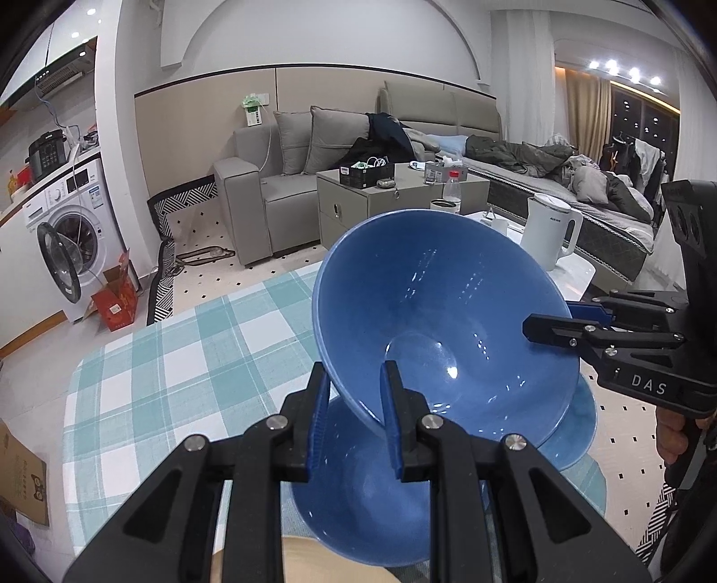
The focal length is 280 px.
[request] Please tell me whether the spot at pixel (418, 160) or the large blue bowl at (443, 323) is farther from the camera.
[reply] the spot at pixel (418, 160)
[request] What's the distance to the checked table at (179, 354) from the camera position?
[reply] approx. 38.0 cm
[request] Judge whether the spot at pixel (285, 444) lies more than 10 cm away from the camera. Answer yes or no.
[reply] no
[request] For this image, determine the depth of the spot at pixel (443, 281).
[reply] approx. 20.7 cm
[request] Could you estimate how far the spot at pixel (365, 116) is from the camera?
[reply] approx. 156.6 cm
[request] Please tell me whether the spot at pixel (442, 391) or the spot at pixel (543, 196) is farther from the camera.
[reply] the spot at pixel (543, 196)
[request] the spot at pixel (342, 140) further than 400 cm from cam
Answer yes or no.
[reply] no
